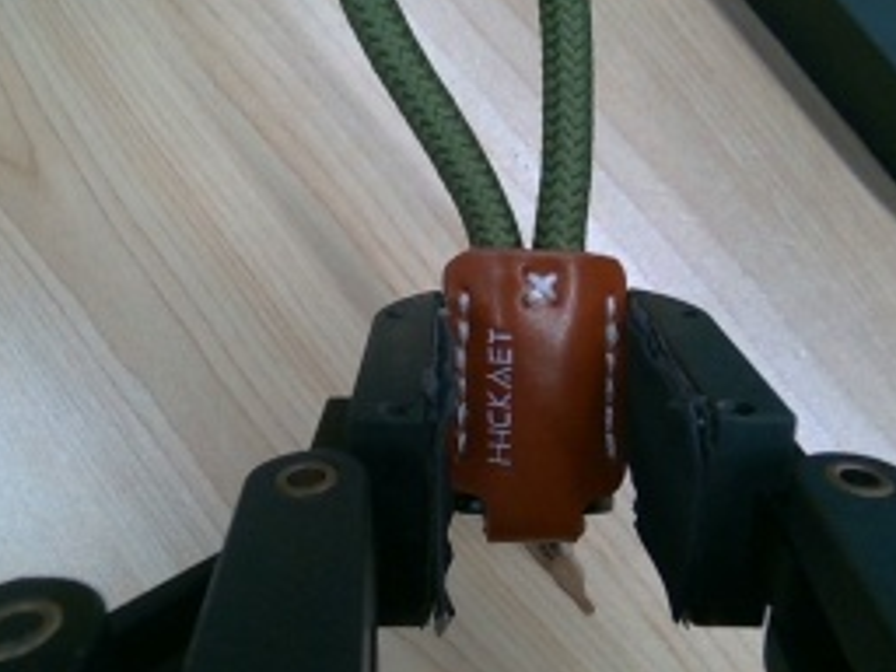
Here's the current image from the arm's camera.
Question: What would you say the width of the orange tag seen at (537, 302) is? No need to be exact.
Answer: ~2 cm.

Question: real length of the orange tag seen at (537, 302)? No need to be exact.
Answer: ~3 cm.

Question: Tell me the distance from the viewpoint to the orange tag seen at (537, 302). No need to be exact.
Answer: ~8 cm.

